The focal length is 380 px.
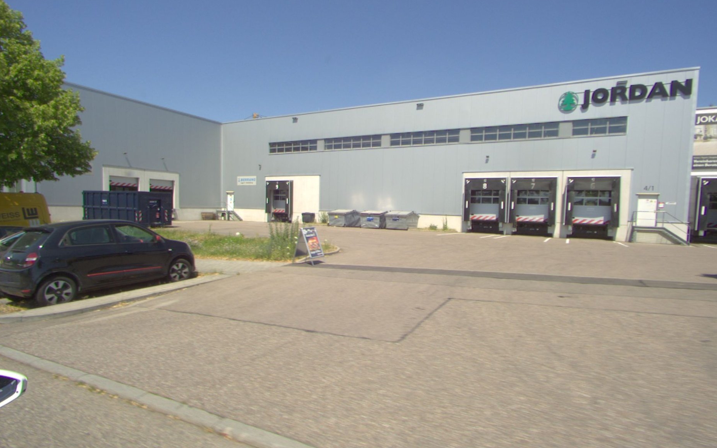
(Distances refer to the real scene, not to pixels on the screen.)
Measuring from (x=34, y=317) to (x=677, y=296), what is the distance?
10.2 m

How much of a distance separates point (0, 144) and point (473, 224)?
29.5 metres

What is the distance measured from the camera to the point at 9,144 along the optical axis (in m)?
10.9

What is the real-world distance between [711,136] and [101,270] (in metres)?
38.3

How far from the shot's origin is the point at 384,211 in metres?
32.7

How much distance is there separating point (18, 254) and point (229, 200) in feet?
132

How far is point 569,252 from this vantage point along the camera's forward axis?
13.9 meters

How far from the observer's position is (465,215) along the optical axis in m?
31.6

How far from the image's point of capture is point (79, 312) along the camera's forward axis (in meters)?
6.42

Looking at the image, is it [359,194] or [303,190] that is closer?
[359,194]

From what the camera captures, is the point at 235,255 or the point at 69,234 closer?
the point at 69,234

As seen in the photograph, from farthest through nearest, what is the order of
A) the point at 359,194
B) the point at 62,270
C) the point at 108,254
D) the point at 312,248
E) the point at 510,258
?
the point at 359,194 → the point at 510,258 → the point at 312,248 → the point at 108,254 → the point at 62,270

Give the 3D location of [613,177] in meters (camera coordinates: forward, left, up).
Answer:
(26.56, -17.95, 3.18)

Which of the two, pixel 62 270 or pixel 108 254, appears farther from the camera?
pixel 108 254

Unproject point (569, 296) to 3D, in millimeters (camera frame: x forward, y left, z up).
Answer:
(6252, -3506, -1164)

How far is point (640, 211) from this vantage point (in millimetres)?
26443

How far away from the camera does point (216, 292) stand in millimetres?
7505

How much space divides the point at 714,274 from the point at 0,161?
18099 mm

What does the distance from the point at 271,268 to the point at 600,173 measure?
26771 millimetres

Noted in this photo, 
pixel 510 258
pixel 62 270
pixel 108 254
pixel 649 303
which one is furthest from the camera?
pixel 510 258

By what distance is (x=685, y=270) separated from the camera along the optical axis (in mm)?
8617

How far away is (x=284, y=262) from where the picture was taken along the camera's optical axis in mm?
11227

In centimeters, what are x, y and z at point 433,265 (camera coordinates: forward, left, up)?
(957, -190, -102)
